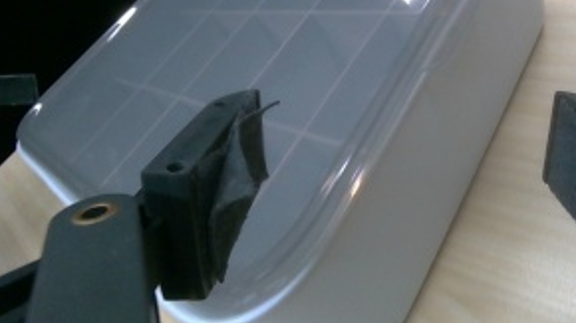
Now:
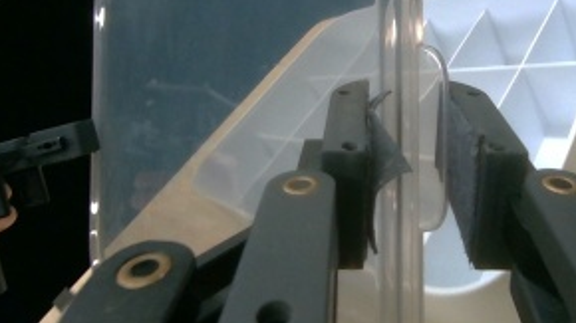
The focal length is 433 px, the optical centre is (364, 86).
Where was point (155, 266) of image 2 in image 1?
on the gripper
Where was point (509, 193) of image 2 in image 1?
on the gripper
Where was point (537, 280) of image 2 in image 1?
on the gripper
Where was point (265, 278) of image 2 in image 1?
on the gripper
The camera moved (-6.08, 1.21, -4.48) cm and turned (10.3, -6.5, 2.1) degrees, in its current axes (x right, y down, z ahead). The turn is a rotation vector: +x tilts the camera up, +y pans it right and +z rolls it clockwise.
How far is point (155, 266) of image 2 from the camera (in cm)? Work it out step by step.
Same point in image 1: it moves with the camera, so can't triangulate
Depth by eye: about 5.8 cm
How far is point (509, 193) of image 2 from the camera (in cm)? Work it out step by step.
Same point in image 1: it moves with the camera, so can't triangulate
Depth by eye: about 7.5 cm
